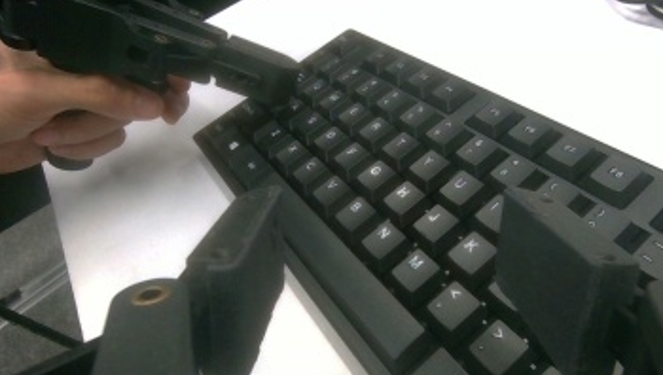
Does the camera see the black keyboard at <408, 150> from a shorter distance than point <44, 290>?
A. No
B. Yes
B
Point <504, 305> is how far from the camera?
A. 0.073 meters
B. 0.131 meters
B
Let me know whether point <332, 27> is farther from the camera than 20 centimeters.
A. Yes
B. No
A
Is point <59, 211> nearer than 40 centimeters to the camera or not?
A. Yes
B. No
A
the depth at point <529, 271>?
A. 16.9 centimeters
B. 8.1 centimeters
B
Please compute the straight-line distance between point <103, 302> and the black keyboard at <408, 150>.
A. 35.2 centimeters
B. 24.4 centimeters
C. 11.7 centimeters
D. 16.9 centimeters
D
